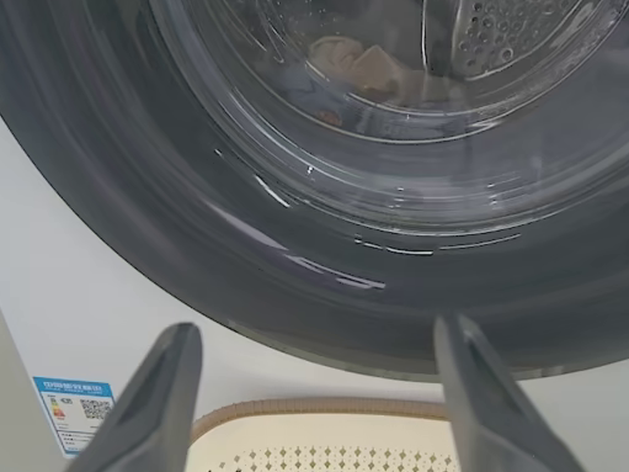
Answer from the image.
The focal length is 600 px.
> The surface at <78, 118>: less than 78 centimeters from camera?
Yes
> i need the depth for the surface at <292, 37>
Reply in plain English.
The surface at <292, 37> appears at a camera distance of 36.4 centimeters.
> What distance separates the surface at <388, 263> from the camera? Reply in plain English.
Measured from the camera, the surface at <388, 263> is 37.1 centimeters away.
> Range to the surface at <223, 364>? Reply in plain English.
Measured from the camera, the surface at <223, 364> is 46.1 centimeters away.
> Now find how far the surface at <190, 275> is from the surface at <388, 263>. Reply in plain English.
A string stretched from the surface at <388, 263> to the surface at <190, 275> would measure 12.4 centimeters.
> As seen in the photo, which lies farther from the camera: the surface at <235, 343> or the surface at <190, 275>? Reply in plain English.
Comparing the surface at <190, 275> and the surface at <235, 343>, the more distant object is the surface at <235, 343>.
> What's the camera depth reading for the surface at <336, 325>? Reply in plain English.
As far as I can tell, the surface at <336, 325> is 38.8 centimeters from the camera.
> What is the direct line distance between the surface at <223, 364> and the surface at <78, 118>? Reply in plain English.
The actual distance between the surface at <223, 364> and the surface at <78, 118> is close to 21.6 centimeters.
